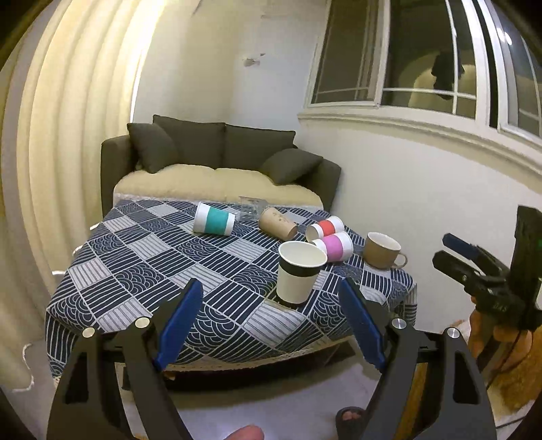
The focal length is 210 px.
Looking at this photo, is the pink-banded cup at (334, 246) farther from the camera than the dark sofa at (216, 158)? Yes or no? no
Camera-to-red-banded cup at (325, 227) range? about 53.9 cm
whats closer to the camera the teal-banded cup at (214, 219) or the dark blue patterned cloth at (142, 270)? the dark blue patterned cloth
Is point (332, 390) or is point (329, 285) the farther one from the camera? point (332, 390)
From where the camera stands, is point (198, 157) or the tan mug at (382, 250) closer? the tan mug at (382, 250)
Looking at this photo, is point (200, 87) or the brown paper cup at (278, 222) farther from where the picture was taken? point (200, 87)
